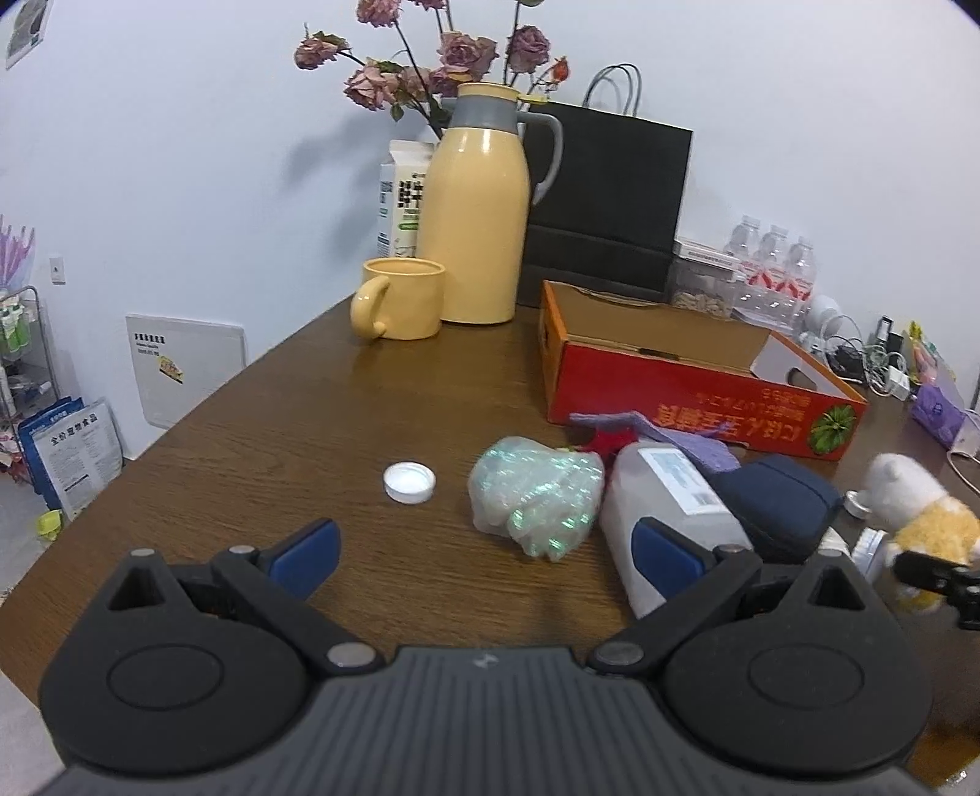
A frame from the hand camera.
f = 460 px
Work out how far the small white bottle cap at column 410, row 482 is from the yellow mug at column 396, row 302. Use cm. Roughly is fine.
Around 27 cm

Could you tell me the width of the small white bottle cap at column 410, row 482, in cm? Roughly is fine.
Around 3 cm

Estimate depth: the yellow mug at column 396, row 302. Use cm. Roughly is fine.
Around 48 cm

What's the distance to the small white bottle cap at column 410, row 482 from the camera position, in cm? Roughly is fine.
Around 27 cm

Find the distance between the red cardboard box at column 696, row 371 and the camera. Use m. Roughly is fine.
Around 0.33 m

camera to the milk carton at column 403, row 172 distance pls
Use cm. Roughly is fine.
Around 56 cm

